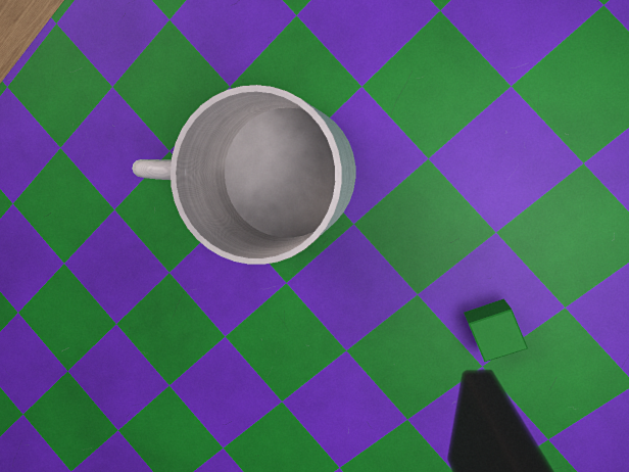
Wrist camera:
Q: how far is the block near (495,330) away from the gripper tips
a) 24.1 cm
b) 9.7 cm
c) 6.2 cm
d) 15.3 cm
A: a) 24.1 cm
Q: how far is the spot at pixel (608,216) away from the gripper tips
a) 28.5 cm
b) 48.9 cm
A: a) 28.5 cm
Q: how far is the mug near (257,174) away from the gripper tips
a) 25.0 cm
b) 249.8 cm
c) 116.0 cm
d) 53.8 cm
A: a) 25.0 cm
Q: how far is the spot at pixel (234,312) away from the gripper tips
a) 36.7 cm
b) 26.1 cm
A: b) 26.1 cm
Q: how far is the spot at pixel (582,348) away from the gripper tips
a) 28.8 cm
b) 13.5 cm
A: a) 28.8 cm
